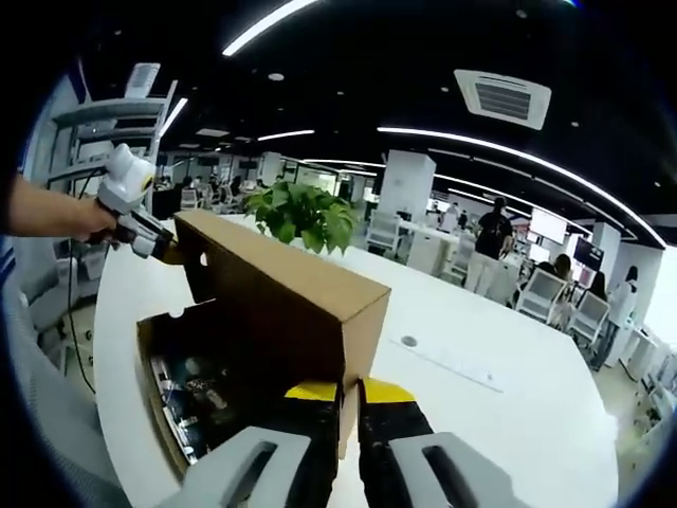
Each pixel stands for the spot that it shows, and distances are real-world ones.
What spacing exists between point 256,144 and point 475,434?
285.85 inches

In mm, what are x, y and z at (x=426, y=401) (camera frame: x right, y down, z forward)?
(133, 219, 316)

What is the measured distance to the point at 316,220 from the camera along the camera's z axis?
64.3cm

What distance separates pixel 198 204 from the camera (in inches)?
159.27

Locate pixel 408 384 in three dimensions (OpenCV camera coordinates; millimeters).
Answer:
(108, 200, 353)

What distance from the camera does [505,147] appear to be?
267.3 cm

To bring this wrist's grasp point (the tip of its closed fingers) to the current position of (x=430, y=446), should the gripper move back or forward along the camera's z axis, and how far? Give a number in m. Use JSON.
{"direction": "back", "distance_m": 0.080}

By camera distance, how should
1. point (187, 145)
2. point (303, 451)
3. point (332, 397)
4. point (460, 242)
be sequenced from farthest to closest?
point (187, 145)
point (460, 242)
point (332, 397)
point (303, 451)

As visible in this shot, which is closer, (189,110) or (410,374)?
(410,374)

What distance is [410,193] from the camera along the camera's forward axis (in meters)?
5.283

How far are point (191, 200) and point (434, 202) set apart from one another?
20.132 feet

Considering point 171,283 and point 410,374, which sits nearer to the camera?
point 410,374

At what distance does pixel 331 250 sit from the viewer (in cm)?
73.1

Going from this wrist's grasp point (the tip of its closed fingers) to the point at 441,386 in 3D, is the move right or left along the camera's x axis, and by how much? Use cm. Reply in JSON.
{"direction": "right", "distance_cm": 16.4}

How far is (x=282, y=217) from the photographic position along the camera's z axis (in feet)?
1.986

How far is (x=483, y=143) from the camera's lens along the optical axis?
2884mm

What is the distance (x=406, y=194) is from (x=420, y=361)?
18.137 feet

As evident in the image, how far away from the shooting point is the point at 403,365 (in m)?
0.403

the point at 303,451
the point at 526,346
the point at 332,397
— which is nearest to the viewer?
the point at 303,451

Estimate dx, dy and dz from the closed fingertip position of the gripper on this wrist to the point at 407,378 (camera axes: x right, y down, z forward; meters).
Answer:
(0.099, 0.140, 0.241)

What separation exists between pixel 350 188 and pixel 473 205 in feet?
11.459

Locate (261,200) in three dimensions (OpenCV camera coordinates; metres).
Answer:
(-0.265, -0.221, 0.630)

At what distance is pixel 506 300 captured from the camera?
7.884 feet

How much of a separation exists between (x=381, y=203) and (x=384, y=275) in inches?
199.86

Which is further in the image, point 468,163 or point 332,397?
point 468,163

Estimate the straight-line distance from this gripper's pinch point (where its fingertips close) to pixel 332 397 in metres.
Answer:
0.047

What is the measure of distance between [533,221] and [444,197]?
3752 mm
